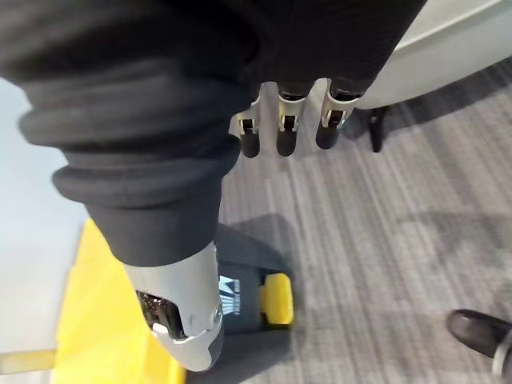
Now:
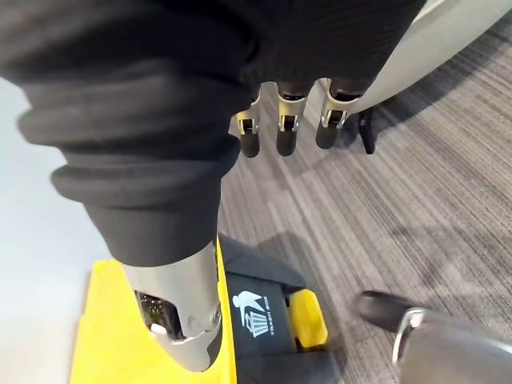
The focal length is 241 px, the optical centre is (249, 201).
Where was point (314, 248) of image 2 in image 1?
[298, 236]
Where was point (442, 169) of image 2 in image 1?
[442, 185]
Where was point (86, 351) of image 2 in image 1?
[73, 303]
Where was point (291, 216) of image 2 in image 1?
[285, 200]
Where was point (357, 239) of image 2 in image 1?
[340, 237]
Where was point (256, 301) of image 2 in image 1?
[226, 284]
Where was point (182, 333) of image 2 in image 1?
on the gripper
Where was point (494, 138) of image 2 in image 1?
[506, 164]
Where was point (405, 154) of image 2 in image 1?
[410, 161]
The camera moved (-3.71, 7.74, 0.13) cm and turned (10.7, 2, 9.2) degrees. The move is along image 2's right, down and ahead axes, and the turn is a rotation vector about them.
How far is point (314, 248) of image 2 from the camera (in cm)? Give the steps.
In image 1: (298, 236)
Lens distortion: small
Without the rotation = (298, 236) rotated by (-10.7, -2, -9.2) degrees = (300, 275)
Parallax in y = 275 - 248 = 27 px
Pixels from centre = 275 - 201 = 74 px
Depth = (focal length * move down - pixels from centre * move ahead) / parallax = (241 * 7.74 - 74 * 0.13) / 27 = (1865.34 - 9.62) / 27 = 1855.72 / 27 = 68.7 cm
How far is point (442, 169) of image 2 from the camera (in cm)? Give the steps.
In image 1: (442, 185)
Lens distortion: small
Without the rotation = (442, 185) rotated by (-10.7, -2, -9.2) degrees = (426, 201)
Parallax in y = 201 - 169 = 32 px
Pixels from centre = 201 - 201 = 0 px
Depth = (focal length * move down - pixels from centre * move ahead) / parallax = (241 * 7.74 - 0 * 0.13) / 32 = (1865.34 - 0) / 32 = 1865.34 / 32 = 58.3 cm
